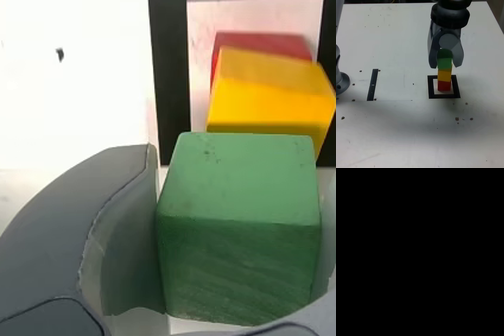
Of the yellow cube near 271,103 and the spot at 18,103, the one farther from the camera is the spot at 18,103.
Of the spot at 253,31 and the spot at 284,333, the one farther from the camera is the spot at 253,31.
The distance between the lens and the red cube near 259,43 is 224 millimetres.
